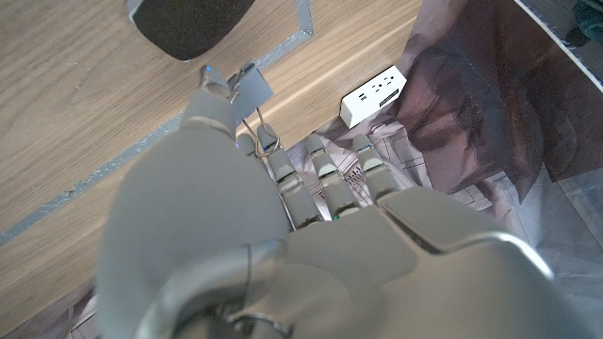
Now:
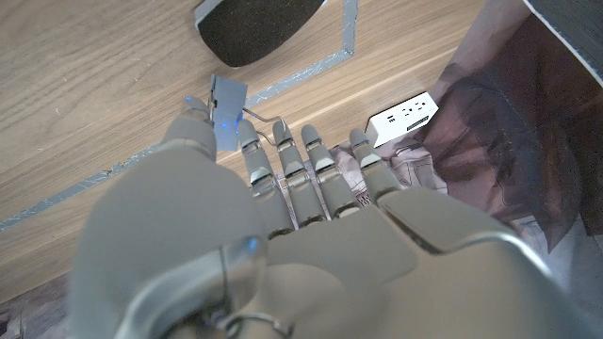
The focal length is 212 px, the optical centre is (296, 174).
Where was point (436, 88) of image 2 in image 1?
[403, 61]
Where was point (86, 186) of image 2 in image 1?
[48, 212]
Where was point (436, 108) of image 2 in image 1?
[405, 81]
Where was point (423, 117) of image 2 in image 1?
[393, 91]
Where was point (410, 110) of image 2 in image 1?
[380, 86]
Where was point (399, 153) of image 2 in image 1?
[374, 130]
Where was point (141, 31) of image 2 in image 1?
[70, 31]
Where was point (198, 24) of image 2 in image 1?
[132, 17]
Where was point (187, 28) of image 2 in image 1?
[124, 23]
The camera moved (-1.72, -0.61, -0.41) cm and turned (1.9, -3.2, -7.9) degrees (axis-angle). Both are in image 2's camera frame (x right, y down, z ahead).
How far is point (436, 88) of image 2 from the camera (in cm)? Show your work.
In image 1: (403, 61)
Lens distortion: small, but non-square pixels can throw off triangulation
Depth: about 51.1 cm
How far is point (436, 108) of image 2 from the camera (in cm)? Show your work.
In image 1: (405, 81)
Lens distortion: small, but non-square pixels can throw off triangulation
Depth: about 45.6 cm
